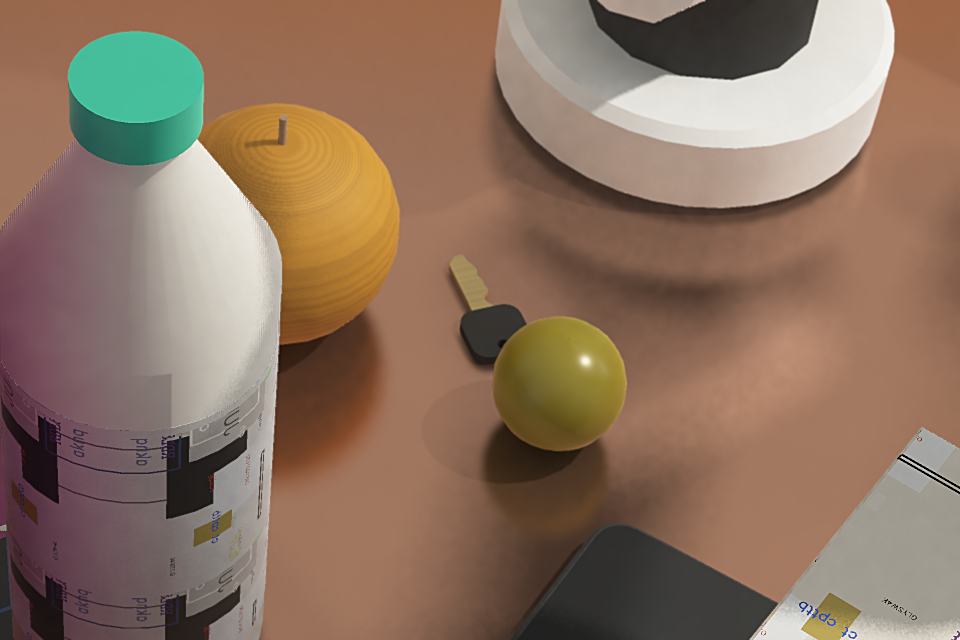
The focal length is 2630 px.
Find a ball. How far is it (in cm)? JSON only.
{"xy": [559, 383], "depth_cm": 75.9}
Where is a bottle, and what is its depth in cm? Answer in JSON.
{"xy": [137, 368], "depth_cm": 60.7}
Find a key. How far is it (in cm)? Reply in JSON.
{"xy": [482, 315], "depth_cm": 81.7}
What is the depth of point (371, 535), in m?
0.760
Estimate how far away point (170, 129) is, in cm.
58.1
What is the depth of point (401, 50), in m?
0.901
